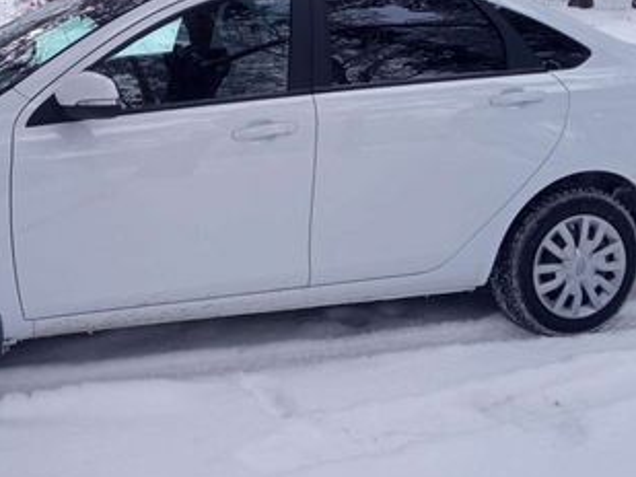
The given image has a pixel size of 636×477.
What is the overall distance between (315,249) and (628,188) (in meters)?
1.58

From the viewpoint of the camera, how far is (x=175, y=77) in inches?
153

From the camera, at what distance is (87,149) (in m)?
3.65

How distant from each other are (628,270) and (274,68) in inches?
75.9

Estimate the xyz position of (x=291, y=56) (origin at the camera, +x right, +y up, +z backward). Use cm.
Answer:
(-11, 76, -401)

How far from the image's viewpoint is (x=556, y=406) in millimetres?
3914

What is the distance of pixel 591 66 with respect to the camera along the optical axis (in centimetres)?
456

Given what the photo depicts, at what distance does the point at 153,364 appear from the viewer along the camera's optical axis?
415cm

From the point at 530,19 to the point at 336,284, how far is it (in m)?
1.51

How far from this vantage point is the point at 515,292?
4.52 m

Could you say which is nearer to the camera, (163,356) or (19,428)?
(19,428)

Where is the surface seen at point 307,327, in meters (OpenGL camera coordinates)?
(-0.05, -0.41, -4.62)

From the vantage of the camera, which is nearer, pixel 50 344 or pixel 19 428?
pixel 19 428

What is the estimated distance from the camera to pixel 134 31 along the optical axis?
3.78 m

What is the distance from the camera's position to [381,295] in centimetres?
436

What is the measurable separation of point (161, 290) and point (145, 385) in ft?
1.26

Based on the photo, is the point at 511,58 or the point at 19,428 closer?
the point at 19,428

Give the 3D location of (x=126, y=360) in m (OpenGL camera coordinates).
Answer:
(-0.82, -0.53, -4.18)

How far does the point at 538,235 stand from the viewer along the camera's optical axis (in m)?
4.50

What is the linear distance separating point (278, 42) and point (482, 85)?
94cm

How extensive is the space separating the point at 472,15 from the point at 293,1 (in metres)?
0.87
